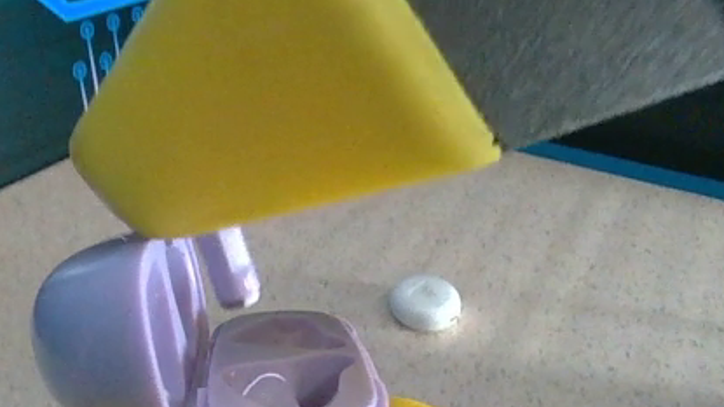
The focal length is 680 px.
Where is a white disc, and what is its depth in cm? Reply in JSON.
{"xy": [426, 303], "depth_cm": 47.4}
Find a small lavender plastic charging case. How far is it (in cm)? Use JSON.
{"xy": [283, 393], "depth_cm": 7.0}
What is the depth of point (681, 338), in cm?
46.4
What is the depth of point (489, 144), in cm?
6.2
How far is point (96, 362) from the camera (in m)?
0.06
